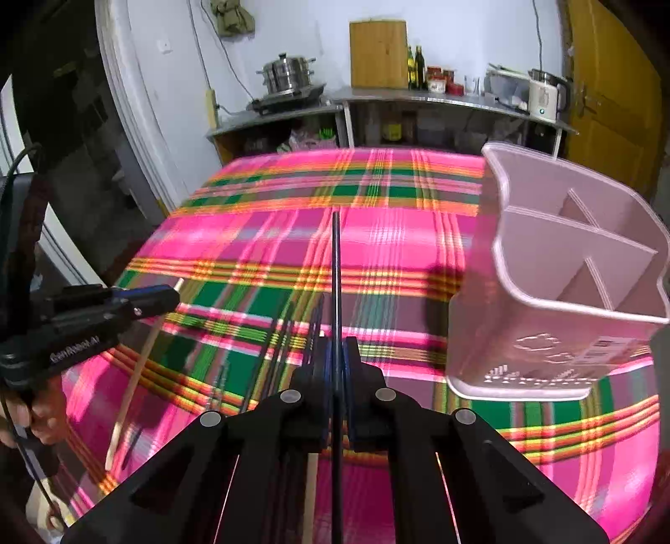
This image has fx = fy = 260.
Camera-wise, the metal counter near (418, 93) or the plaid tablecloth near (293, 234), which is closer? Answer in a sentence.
In this photo, of the metal counter near (418, 93) and the plaid tablecloth near (293, 234), the one closer to the camera is the plaid tablecloth.
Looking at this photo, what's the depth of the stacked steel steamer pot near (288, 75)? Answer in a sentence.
The z-distance from the camera to the stacked steel steamer pot near (288, 75) is 0.954 m.
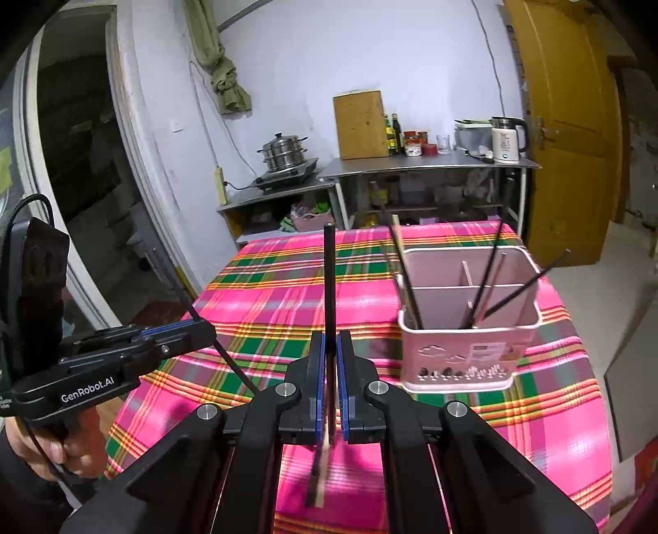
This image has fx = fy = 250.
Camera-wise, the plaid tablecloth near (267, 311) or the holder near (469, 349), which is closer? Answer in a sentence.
In this photo, of the plaid tablecloth near (267, 311) and the holder near (469, 349), the one closer to the camera is the holder.
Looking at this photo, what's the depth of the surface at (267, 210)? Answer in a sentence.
The z-distance from the camera to the surface at (267, 210) is 1.577 m.
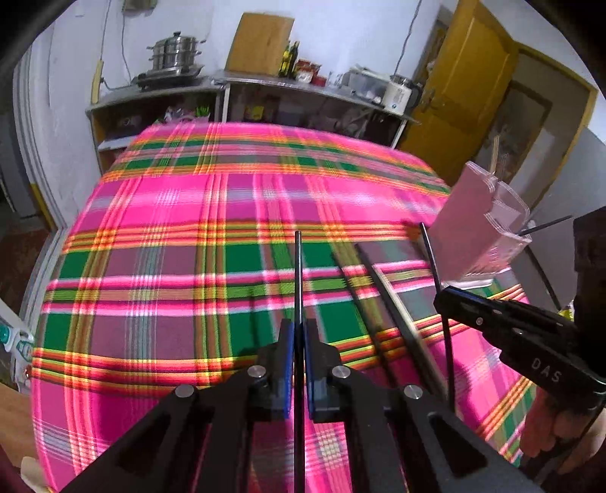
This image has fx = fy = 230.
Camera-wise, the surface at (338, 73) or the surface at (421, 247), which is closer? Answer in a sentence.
In this photo, of the surface at (338, 73) and the surface at (421, 247), the one closer to the camera is the surface at (421, 247).
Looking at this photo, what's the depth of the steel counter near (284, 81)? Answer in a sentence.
The z-distance from the camera to the steel counter near (284, 81) is 0.951 m.
